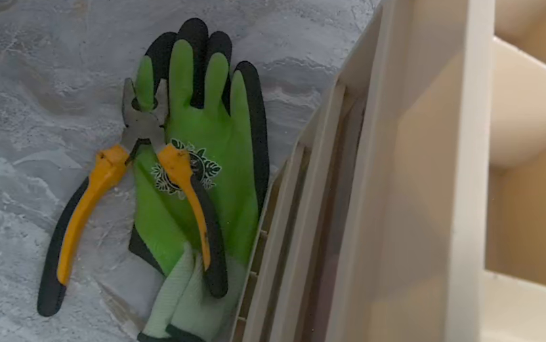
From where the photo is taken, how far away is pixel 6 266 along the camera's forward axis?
0.329m

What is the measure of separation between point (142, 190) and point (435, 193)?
0.921 ft

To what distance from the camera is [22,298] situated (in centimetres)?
32.5

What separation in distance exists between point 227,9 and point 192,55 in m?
0.071

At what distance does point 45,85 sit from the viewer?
1.220 feet

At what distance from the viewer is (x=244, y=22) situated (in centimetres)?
42.5

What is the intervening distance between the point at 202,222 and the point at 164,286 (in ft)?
0.147

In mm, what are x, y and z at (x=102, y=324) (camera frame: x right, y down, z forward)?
(-103, 92, 327)

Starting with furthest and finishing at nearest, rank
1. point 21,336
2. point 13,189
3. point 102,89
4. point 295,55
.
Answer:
point 295,55 → point 102,89 → point 13,189 → point 21,336

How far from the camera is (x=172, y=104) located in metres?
0.371

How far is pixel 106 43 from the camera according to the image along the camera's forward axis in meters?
0.392

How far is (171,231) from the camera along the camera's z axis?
33.7cm

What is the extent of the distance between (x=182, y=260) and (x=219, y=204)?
1.85 inches

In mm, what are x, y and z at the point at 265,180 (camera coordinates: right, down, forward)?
(-1, 7, 369)

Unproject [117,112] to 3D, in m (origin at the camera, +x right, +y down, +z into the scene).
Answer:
(-0.109, -0.040, 0.376)

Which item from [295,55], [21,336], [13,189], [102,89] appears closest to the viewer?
[21,336]

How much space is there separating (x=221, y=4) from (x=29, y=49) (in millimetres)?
147

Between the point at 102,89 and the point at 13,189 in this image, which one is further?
the point at 102,89

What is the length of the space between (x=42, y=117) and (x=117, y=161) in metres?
0.062

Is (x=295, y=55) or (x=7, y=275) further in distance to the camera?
(x=295, y=55)

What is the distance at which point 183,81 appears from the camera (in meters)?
0.376

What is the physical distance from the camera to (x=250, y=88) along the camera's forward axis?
386 millimetres

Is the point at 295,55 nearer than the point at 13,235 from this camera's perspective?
No
